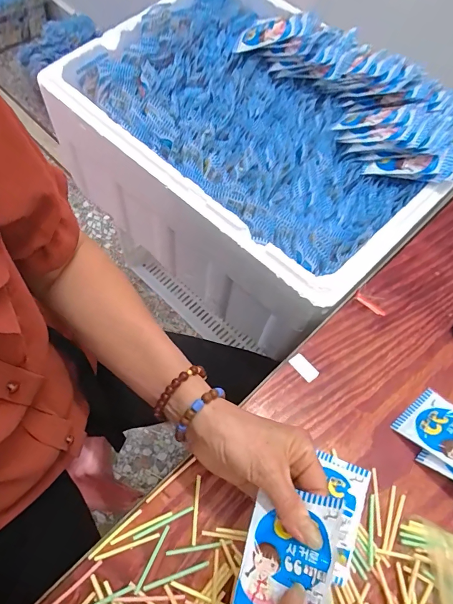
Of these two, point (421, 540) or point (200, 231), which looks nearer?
point (421, 540)

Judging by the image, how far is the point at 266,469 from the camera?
10.33 inches

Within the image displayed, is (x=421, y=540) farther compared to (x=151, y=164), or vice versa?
(x=151, y=164)

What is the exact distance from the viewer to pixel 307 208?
23.03 inches

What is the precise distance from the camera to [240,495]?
1.125ft

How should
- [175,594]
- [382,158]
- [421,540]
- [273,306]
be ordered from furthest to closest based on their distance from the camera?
[382,158] > [273,306] > [421,540] > [175,594]

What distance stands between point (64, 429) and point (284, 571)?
252mm

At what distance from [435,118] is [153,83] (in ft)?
1.38

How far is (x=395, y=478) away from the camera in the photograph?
0.37m

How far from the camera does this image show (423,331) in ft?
1.53

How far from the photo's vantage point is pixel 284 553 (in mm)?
250

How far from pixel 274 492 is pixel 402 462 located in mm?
190

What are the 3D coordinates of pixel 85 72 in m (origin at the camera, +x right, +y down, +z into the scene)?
(-0.237, -0.368, 0.653)

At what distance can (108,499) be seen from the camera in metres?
0.62

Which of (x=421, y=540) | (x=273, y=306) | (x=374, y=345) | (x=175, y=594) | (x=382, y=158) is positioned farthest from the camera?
(x=382, y=158)

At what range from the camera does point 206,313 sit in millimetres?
630

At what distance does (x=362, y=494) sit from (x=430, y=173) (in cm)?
42.1

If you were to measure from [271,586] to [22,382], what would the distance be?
0.825 ft

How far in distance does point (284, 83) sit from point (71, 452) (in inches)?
26.09

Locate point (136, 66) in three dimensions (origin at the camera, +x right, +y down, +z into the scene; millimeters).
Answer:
(-152, -375, 659)

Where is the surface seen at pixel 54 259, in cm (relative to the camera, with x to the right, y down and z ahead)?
(-14.7, -3.4, 31.3)

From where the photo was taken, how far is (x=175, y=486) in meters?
0.34

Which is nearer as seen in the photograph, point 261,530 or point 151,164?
point 261,530
